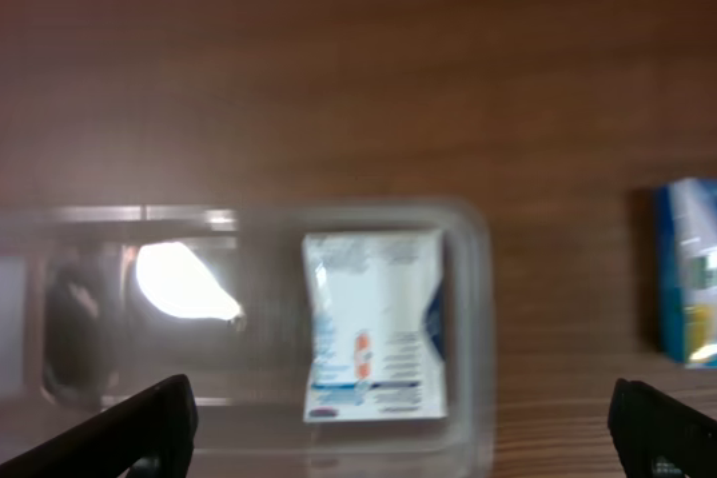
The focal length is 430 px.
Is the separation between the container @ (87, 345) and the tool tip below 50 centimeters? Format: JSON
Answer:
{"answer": true}
